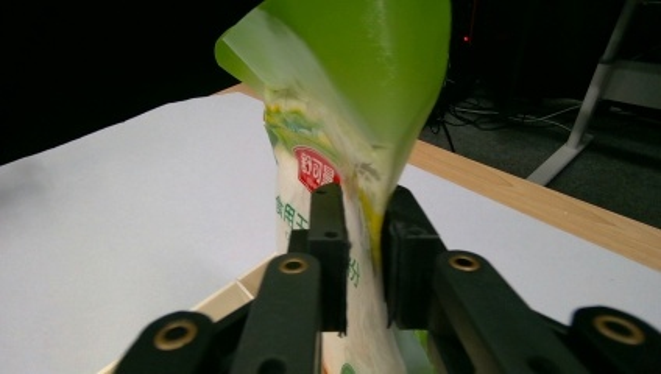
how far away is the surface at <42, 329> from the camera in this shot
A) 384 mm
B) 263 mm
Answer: B) 263 mm
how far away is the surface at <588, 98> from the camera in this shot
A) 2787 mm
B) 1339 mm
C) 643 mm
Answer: B) 1339 mm
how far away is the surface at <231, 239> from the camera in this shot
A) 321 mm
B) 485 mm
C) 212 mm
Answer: A) 321 mm
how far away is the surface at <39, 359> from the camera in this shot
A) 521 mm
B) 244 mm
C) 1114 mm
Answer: B) 244 mm
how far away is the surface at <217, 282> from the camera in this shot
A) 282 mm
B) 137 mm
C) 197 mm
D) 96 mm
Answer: A) 282 mm
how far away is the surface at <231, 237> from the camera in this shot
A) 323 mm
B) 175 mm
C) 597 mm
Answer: A) 323 mm
